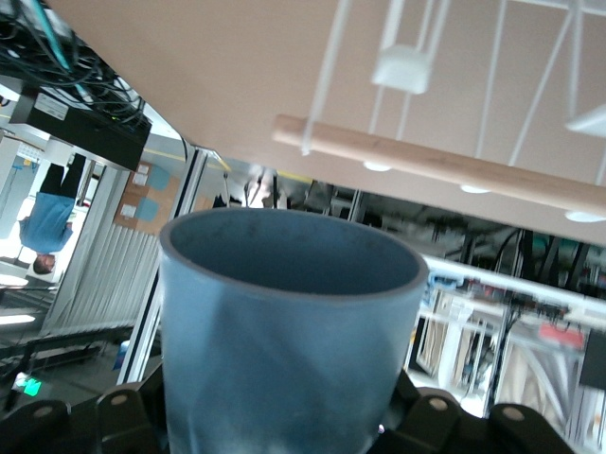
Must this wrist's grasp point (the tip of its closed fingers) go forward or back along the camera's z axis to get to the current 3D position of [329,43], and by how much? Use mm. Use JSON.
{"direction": "forward", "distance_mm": 220}

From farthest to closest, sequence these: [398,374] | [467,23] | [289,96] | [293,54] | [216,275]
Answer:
[289,96], [293,54], [467,23], [398,374], [216,275]

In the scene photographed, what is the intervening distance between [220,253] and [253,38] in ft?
1.152

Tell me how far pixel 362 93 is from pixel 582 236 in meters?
0.637

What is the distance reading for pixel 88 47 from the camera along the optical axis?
0.555 metres

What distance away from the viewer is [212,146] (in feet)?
2.823

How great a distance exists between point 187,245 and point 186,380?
0.143ft

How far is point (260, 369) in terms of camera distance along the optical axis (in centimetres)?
9.8

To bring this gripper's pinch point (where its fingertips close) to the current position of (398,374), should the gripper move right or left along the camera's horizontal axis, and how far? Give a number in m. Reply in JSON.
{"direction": "right", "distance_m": 0.041}

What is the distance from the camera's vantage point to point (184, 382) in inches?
4.44

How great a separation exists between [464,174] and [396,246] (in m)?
0.065

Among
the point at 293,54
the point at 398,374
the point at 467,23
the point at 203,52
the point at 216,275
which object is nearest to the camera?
the point at 216,275

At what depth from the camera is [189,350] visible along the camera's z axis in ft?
0.350

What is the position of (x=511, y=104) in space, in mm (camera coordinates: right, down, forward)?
(226, -139, 400)

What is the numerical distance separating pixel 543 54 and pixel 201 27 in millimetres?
351

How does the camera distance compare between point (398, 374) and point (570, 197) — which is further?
point (570, 197)

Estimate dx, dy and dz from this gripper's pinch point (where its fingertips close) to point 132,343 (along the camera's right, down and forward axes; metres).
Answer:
(-0.385, 0.194, 0.665)

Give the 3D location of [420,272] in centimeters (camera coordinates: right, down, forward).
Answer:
(3.5, 1.3, 11.2)

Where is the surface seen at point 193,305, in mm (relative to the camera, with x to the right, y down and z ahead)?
(-31, 20, 100)

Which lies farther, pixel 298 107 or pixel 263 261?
pixel 298 107

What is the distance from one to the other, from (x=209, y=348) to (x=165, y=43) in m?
0.486

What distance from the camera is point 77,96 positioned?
643mm

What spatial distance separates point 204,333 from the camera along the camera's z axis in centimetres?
10.1

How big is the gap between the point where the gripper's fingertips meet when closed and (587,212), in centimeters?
15.7

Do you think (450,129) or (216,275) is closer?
(216,275)

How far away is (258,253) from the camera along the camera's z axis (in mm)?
152

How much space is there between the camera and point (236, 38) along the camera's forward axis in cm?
41.9
